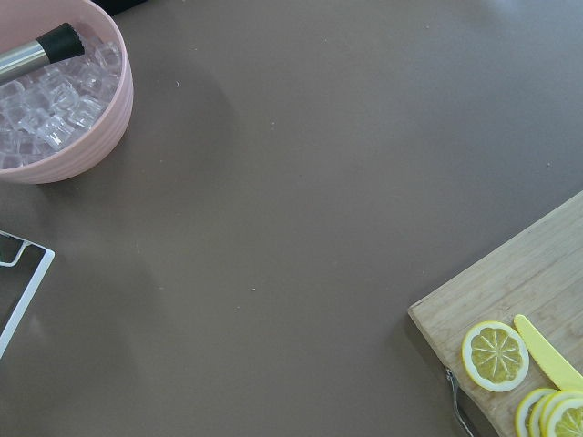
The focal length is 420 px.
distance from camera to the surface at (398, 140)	18.1 inches
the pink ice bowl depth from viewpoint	16.0 inches
